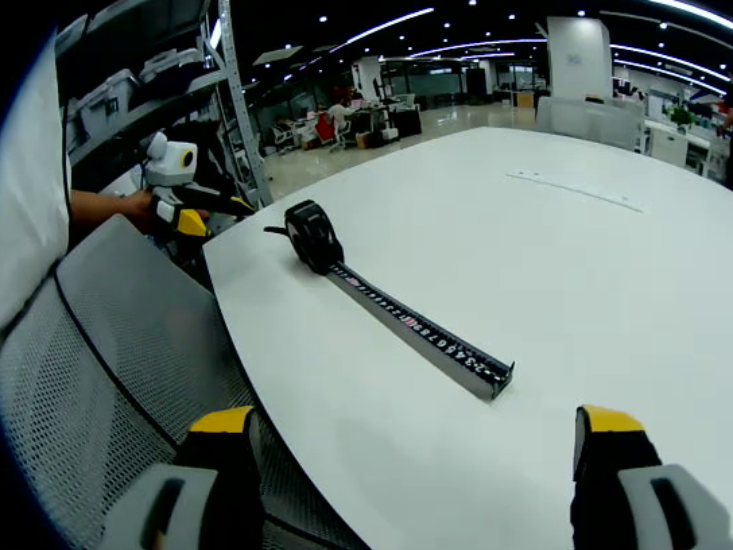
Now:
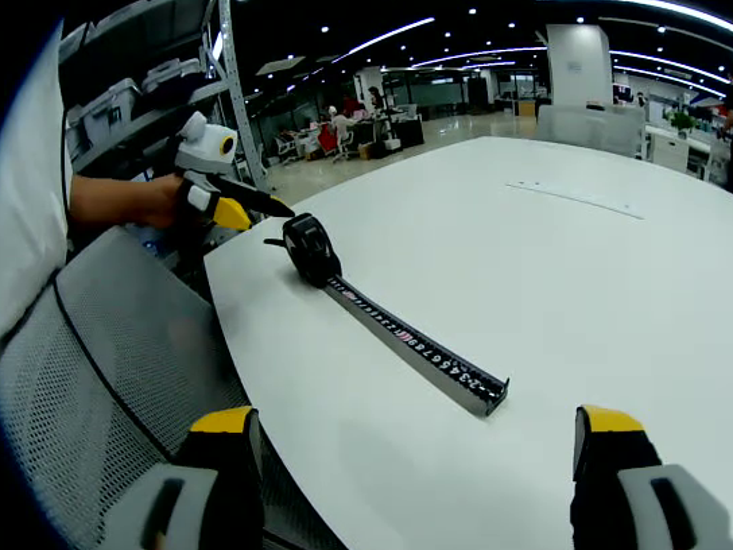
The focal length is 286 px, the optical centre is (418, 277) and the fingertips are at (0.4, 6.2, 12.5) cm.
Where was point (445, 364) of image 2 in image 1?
[450, 349]
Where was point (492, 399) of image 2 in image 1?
[498, 383]
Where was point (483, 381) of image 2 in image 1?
[489, 365]
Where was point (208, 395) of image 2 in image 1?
[210, 384]
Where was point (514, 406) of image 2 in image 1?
[518, 390]
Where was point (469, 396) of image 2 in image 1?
[475, 380]
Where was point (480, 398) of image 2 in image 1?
[486, 381]
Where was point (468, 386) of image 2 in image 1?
[473, 370]
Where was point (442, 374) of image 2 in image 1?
[448, 358]
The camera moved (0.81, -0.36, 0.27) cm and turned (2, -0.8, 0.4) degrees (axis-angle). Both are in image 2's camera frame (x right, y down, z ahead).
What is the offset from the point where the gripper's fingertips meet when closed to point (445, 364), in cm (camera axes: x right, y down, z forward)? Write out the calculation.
Match in image 1: (450, 349)
Lens distortion: small
With the camera's turn undone = (450, 349) rotated by (-2, 0.8, -0.4) degrees = (455, 360)
Shift in x = 455 - 445 = 10 px
Pixels from centre = 455 - 418 = 37 px
Depth = (focal length · move right - pixels from centre · move ahead) / shift = (286 · 0.81 - 37 · 0.27) / 10 = (231.66 - 9.99) / 10 = 221.67 / 10 = 22.2 cm
Right of the camera ≈ 2.1 cm
Down from the camera ≈ 7.0 cm
From the fingertips = (right, down, depth) - fingertips = (2.1, 7.0, 22.2) - (0.4, 6.2, 12.5) = (1.7, 0.8, 9.7) cm
Between the fingers? no
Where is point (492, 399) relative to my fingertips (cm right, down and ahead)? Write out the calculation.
Match in image 1: (498, 383)
Lens distortion: small
With the camera's turn undone = (498, 383) rotated by (-2, 0.8, -0.4) degrees = (504, 394)
Shift in x = 504 - 492 = 12 px
Pixels from centre = 504 - 418 = 86 px
Depth = (focal length · move right - pixels from centre · move ahead) / shift = (286 · 0.81 - 86 · 0.27) / 12 = (231.66 - 23.22) / 12 = 208.44 / 12 = 17.4 cm
Right of the camera ≈ 4.9 cm
Down from the camera ≈ 8.1 cm
From the fingertips = (right, down, depth) - fingertips = (4.9, 8.1, 17.4) - (0.4, 6.2, 12.5) = (4.5, 1.9, 4.9) cm
Between the fingers? no
